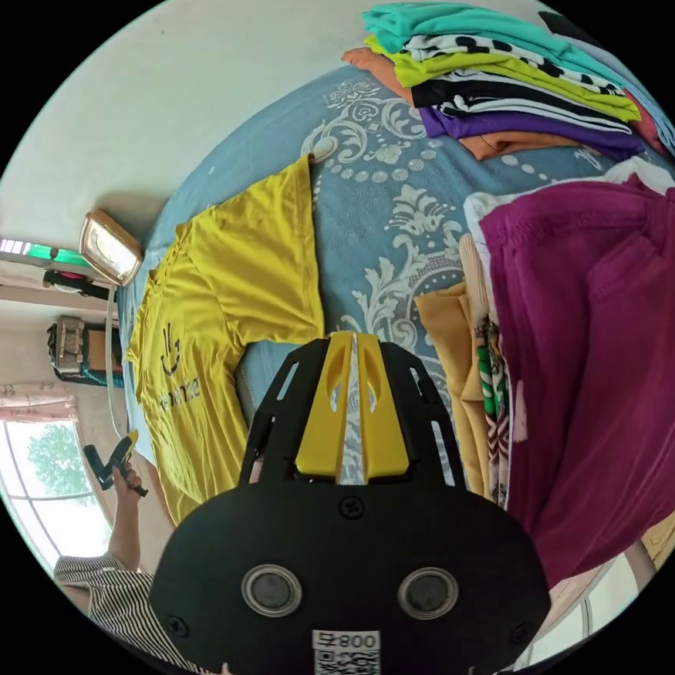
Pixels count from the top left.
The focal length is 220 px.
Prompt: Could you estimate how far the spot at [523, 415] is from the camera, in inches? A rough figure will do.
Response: 3

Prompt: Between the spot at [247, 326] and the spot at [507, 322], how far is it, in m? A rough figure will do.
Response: 0.28

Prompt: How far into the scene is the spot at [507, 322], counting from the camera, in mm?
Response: 94

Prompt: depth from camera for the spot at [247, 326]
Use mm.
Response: 280

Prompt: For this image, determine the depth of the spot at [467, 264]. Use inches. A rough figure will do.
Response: 5

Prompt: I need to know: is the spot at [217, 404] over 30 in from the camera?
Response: no

